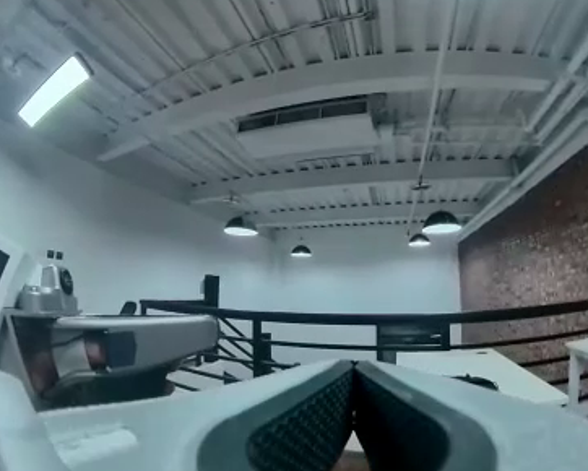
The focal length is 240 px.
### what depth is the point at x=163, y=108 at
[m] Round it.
In camera coordinates, the point at x=163, y=108 has a depth of 2.6 m.

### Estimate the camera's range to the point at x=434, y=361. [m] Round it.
Relative to the camera, the point at x=434, y=361 sits at a depth of 1.1 m.

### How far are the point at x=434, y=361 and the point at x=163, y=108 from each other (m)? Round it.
Straight-line distance, the point at x=434, y=361 to the point at x=163, y=108: 3.4 m.

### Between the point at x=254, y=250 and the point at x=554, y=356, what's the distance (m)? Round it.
The direct distance between the point at x=254, y=250 and the point at x=554, y=356 works out to 5.8 m.

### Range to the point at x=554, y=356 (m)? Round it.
Along the camera's viewing axis, the point at x=554, y=356 is 1.6 m out.

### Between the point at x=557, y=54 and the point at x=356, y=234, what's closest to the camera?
Looking at the point at x=557, y=54 and the point at x=356, y=234, the camera sits closer to the point at x=557, y=54.

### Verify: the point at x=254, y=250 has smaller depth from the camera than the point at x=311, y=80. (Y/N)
N.

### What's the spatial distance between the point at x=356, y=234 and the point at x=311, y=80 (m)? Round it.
A string stretched from the point at x=356, y=234 to the point at x=311, y=80 would measure 4.3 m.

